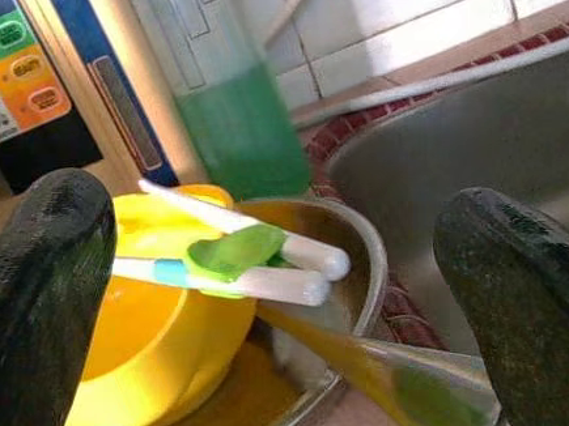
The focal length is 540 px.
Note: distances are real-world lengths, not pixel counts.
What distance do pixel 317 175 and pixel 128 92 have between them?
0.131 metres

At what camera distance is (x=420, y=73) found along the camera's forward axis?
0.460 m

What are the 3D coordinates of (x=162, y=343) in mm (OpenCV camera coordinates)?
(-34, 36, 146)

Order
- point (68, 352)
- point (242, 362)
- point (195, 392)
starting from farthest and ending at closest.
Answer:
point (242, 362), point (195, 392), point (68, 352)

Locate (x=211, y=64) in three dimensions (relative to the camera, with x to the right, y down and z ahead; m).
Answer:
(-0.040, -0.081, 0.284)

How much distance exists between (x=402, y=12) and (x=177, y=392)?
0.420 meters

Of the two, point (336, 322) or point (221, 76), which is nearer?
point (336, 322)

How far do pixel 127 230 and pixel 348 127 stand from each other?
0.249m

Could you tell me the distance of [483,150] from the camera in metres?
0.440

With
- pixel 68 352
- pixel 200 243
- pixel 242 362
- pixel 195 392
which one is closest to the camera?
pixel 68 352

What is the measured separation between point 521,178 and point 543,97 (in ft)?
0.222

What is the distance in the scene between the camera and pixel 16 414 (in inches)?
2.47

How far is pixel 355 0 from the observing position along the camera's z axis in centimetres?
46.8

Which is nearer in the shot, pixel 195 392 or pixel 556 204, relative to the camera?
pixel 195 392

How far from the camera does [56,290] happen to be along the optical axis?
71 mm

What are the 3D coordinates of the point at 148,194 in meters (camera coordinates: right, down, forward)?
(-0.056, -0.008, 0.214)

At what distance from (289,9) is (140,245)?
0.318m

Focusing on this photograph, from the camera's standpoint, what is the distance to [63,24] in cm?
27.1

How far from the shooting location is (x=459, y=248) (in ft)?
0.323

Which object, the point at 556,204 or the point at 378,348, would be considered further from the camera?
the point at 556,204

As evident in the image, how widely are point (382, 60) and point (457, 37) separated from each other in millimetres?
72

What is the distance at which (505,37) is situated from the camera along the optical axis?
0.467 metres

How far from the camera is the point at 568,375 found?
7.1 cm
